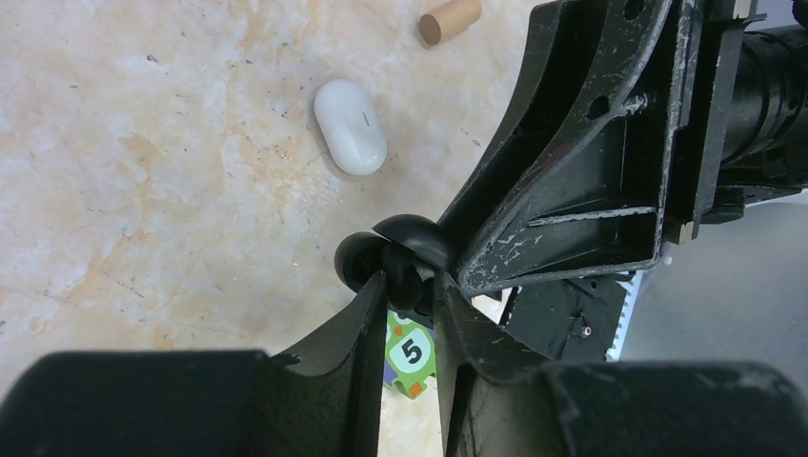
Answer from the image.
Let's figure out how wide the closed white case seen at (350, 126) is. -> My estimate is 3.9 centimetres.
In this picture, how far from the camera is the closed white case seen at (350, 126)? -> About 27.6 centimetres.
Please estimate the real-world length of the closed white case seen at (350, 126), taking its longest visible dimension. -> It's about 6.7 centimetres long.
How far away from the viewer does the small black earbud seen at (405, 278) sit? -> Close to 15.5 centimetres.
